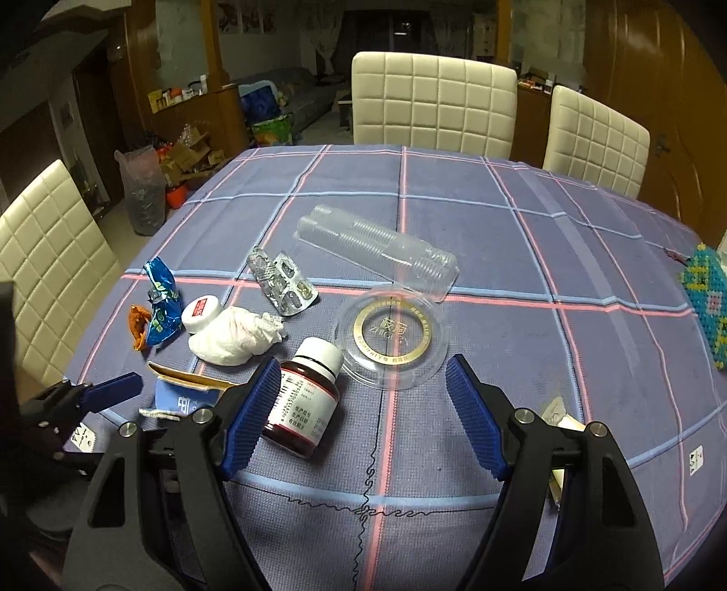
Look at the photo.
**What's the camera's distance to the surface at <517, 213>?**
327 millimetres

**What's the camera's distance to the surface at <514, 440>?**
67 millimetres

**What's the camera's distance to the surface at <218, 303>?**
216 millimetres

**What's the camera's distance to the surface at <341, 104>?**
2709 millimetres

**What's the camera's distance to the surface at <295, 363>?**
153 millimetres

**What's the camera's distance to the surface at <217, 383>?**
171 millimetres

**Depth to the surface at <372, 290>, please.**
242 millimetres

